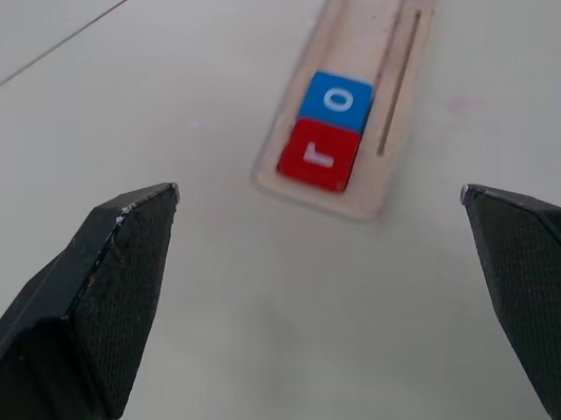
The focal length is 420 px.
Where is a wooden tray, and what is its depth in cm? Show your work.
Pixel: (369, 39)
Edge pixels: (298, 68), (411, 106)
Apparent size = √((411 - 298)² + (106 - 68)²) = 119 px
Physical size ≈ 5.7 cm
Depth = focal length × physical size / apparent size = 420 × 5.7 / 119 = 20.1 cm
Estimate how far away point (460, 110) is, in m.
0.189
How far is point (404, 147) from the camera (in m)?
0.180
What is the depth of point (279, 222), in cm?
16.3
